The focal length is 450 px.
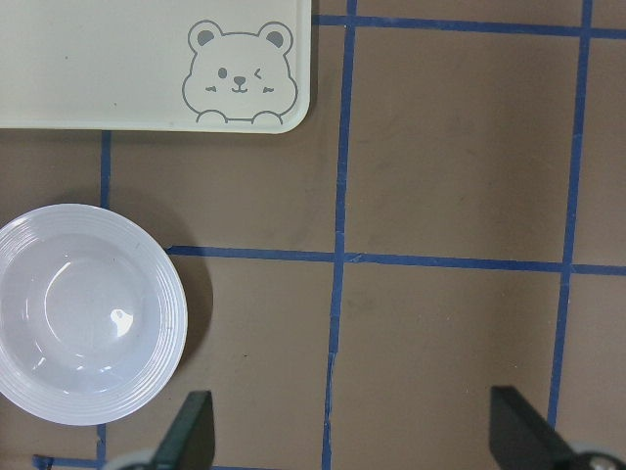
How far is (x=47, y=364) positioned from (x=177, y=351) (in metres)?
0.143

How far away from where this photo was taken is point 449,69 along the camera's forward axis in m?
0.459

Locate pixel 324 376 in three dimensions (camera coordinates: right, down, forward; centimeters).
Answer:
(0.6, 15.5, 48.5)

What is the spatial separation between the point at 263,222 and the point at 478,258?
228mm

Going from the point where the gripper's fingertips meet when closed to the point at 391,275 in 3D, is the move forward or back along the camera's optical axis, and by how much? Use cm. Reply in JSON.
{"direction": "forward", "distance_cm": 31.7}

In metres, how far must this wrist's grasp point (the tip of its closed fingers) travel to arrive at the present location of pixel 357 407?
0.354

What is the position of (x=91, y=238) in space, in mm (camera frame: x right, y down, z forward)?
(-226, 6, 450)

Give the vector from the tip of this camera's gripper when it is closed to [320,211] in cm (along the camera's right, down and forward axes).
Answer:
(-0.9, -8.1, 31.2)

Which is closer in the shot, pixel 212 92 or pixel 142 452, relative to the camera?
pixel 212 92

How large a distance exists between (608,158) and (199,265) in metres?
0.440

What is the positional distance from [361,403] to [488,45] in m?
0.396

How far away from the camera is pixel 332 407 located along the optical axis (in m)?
0.488

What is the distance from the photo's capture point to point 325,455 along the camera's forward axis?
49.2 centimetres

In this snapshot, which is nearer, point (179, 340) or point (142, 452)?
point (179, 340)

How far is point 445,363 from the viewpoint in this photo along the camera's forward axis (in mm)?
483

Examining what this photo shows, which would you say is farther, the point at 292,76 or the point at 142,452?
the point at 142,452

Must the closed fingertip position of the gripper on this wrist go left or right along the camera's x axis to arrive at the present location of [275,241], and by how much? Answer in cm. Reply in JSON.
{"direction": "left", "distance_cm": 5.6}

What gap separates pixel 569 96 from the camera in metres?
0.461

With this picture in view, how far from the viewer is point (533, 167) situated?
1.531 feet

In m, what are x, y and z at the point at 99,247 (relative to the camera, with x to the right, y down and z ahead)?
(-0.221, 0.015, 0.456)

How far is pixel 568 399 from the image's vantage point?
19.12 inches

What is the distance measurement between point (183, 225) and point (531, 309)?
1.239 feet

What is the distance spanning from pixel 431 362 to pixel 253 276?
0.692ft

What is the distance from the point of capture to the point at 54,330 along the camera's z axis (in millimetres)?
477

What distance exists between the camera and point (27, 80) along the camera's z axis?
0.460 metres
